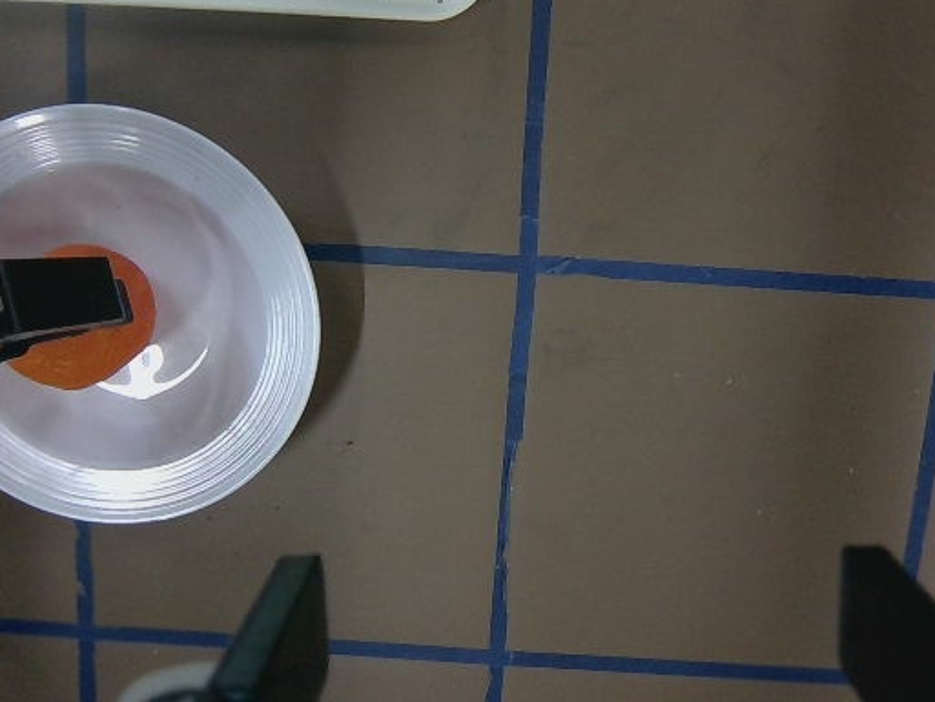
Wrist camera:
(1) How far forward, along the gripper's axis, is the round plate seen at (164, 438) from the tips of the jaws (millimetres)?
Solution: 302
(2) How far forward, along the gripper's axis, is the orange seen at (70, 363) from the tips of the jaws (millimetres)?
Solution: 246
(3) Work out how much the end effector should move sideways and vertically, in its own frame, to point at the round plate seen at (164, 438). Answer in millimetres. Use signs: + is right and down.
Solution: -206, 66
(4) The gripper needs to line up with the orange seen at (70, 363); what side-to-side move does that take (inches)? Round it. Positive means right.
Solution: -9
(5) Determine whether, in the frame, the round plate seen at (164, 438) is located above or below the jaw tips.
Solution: above
